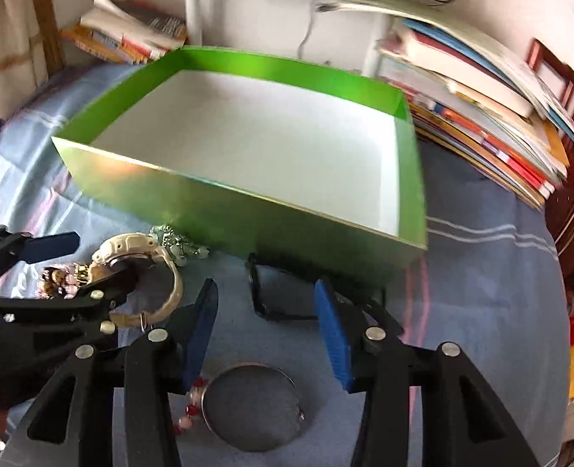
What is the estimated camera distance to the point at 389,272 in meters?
0.147

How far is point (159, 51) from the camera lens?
0.348m

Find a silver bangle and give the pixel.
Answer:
(250, 406)

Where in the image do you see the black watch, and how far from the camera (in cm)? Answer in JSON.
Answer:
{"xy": [256, 290], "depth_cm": 17.4}

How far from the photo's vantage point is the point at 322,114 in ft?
0.927

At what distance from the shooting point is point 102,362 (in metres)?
0.060

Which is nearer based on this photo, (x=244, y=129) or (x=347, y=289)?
(x=347, y=289)

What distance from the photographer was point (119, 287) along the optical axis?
0.439 ft

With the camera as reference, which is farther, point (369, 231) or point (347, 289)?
point (347, 289)

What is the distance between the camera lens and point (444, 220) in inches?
9.07

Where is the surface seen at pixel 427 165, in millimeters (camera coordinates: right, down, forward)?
(165, -75, 267)

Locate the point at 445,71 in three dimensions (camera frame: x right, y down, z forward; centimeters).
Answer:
(16.9, -16.2, 19.6)

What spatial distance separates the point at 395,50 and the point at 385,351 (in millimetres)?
331

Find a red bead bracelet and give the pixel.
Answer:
(191, 406)

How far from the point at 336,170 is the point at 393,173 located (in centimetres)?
5.8

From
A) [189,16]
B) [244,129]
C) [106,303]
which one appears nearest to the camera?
[106,303]

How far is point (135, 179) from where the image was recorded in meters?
0.143

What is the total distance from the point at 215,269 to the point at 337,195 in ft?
0.404

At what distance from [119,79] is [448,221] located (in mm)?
532

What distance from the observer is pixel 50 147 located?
0.224 meters
